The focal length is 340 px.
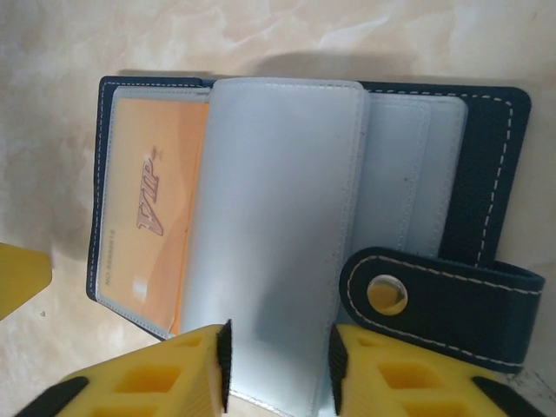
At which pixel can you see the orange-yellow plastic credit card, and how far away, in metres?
(152, 208), 0.133 metres

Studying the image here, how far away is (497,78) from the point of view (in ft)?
0.275

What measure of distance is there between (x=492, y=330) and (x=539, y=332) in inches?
0.70

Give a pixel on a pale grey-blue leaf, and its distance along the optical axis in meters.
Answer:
(278, 218), 0.099 meters

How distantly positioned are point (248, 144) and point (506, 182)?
0.068m

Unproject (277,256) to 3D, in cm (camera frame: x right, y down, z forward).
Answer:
(0.0, 1.3, 10.0)

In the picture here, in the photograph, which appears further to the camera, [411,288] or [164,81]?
[164,81]

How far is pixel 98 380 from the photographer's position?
63mm

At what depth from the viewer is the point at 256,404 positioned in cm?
10.7

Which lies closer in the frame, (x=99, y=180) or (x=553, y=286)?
(x=553, y=286)

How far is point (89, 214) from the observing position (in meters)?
0.172

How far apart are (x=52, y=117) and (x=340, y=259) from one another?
183 mm

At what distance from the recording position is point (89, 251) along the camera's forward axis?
6.44 inches

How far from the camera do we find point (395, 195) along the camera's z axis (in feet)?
0.288

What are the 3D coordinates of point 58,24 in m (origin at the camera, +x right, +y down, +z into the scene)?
(-0.118, -0.101, 0.182)

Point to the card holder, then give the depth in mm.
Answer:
(495, 174), 82 mm

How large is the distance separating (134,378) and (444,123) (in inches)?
3.55

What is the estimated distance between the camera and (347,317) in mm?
92

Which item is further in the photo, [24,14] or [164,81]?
[24,14]

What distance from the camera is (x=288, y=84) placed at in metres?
0.096
